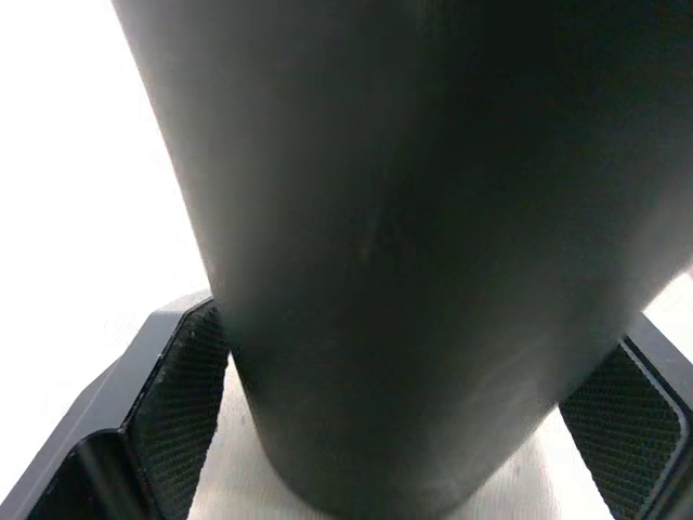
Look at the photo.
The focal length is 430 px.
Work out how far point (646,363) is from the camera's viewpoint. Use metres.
roughly 0.064 metres
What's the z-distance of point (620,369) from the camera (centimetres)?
roughly 6.8 centimetres
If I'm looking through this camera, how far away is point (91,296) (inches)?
roughly 5.1 inches
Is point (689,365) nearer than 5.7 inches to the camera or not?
yes
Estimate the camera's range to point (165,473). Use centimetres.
roughly 6.4 centimetres
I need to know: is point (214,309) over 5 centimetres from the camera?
yes
